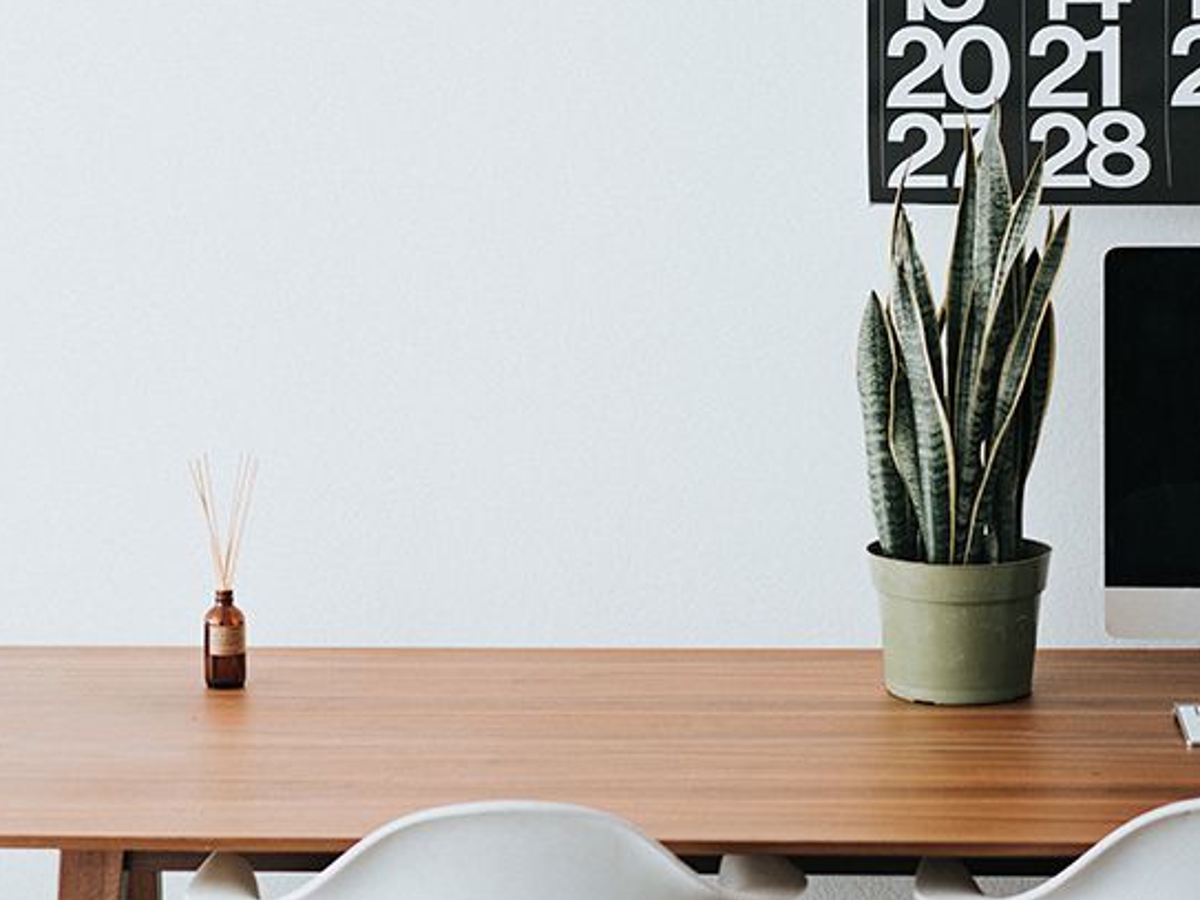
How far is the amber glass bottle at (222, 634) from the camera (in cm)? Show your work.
Edges: (225, 589), (225, 691)
Physical span: about 10.8 cm
Span in the image = 691 - 589 = 102 px
Focal length: about 2270 px
Depth = focal length * physical span / span in the image = 2270 * 10.8 / 102 = 240.4 cm
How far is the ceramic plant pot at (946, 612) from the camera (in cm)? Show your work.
Edges: (867, 565), (1050, 565)
Physical span: about 18.4 cm
Span in the image = 1050 - 867 = 183 px
Depth = focal length * physical span / span in the image = 2270 * 18.4 / 183 = 228.2 cm
